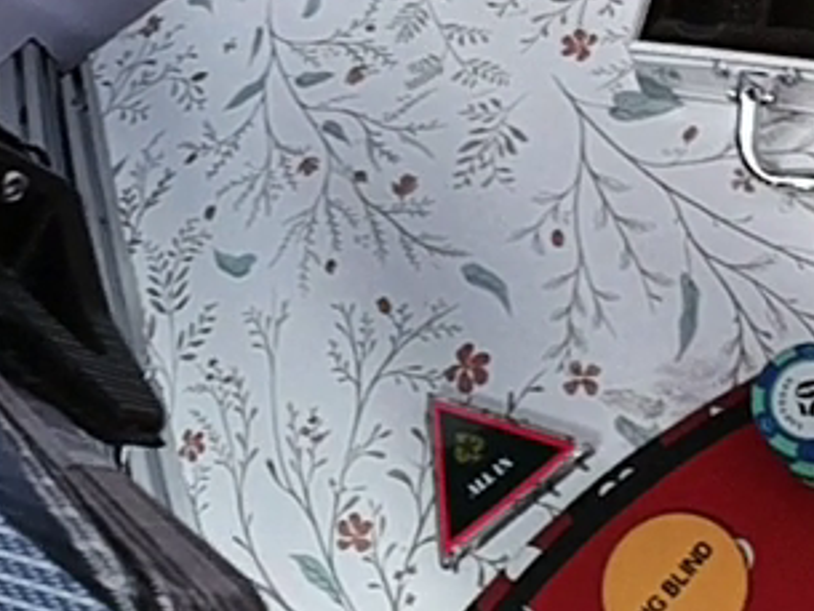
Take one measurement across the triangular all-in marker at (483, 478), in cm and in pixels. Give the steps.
True size ~ 4.7 cm
Edges: (434, 481), (565, 474)
Size in pixels = sqrt((565 - 434)**2 + (481 - 474)**2) = 131 px
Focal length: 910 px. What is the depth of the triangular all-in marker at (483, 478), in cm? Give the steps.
Distance = focal length * true size / size in pixels = 910 * 4.7 / 131 = 32.6 cm
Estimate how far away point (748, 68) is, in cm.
31.7
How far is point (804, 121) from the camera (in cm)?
32.9
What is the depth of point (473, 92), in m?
0.41
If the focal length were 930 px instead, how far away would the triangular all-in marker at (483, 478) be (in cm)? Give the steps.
Distance = focal length * true size / size in pixels = 930 * 4.7 / 131 = 33.4 cm
